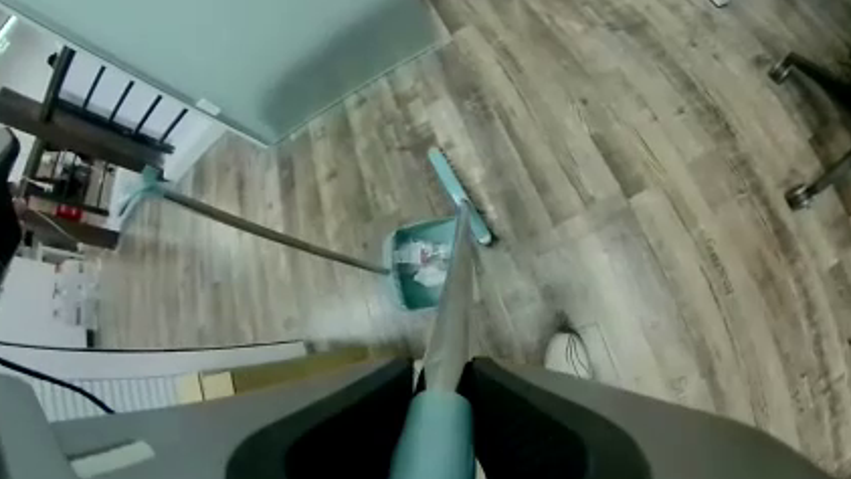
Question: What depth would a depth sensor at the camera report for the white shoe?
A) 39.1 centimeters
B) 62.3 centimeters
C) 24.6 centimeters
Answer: B)

